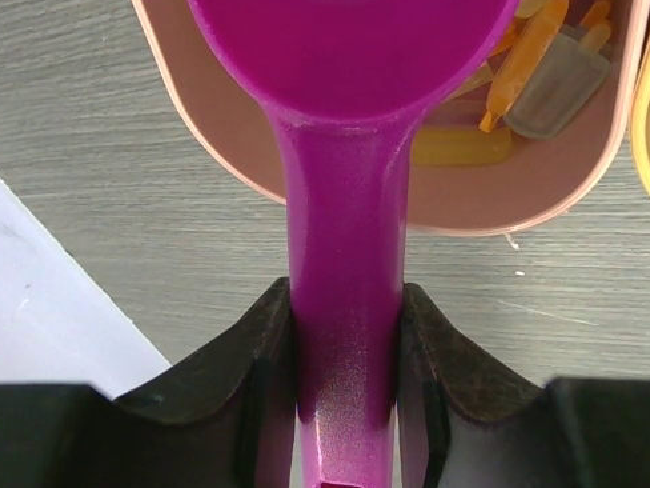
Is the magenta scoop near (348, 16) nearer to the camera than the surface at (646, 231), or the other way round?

The magenta scoop near (348, 16).

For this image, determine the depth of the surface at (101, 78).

21.0 cm.

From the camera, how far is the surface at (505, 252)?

20.0 cm.

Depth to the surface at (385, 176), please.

10.2 cm.

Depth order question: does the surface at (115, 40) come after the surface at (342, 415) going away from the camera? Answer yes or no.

Yes.

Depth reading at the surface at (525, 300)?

21.5 cm.

